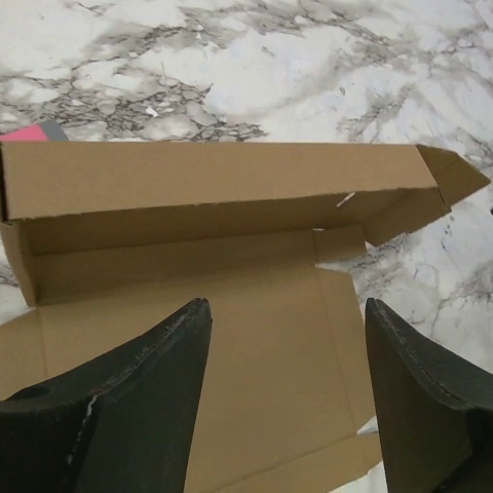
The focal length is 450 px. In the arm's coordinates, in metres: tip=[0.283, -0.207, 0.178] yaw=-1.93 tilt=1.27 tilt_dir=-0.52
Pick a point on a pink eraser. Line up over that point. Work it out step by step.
Pink eraser: pixel (45, 130)
Spot straight below the gripper: (175, 359)
Offset right in the picture ≈ -0.096 m
Offset up in the picture ≈ 0.124 m
Picture right, in the arm's axes = (cos(yaw), sin(yaw)) = (cos(-1.93), sin(-1.93)) = (-0.352, -0.936)
Picture up, in the arm's axes = (-sin(yaw), cos(yaw)) = (0.936, -0.352)
Move = offset right × picture right + offset up × picture up = -0.096 × (-0.352, -0.936) + 0.124 × (0.936, -0.352) = (0.150, 0.046) m
Goal = tip + move = (0.283, -0.207) + (0.150, 0.046) = (0.433, -0.161) m
Length of the move = √(0.150² + 0.046²) = 0.157 m
Lined up to begin with (within 0.02 m)? 0.157 ≥ 0.02, so no
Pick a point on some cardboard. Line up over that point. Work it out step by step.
Cardboard: pixel (148, 225)
Spot straight below the gripper: (175, 359)
Offset right in the picture ≈ -0.033 m
Offset up in the picture ≈ 0.070 m
Picture right, in the arm's axes = (cos(yaw), sin(yaw)) = (cos(-1.93), sin(-1.93)) = (-0.352, -0.936)
Picture up, in the arm's axes = (-sin(yaw), cos(yaw)) = (0.936, -0.352)
Move = offset right × picture right + offset up × picture up = -0.033 × (-0.352, -0.936) + 0.070 × (0.936, -0.352) = (0.077, 0.006) m
Goal = tip + move = (0.283, -0.207) + (0.077, 0.006) = (0.360, -0.201) m
Length of the move = √(0.077² + 0.006²) = 0.077 m
Lined up to begin with (within 0.02 m)? 0.077 ≥ 0.02, so no
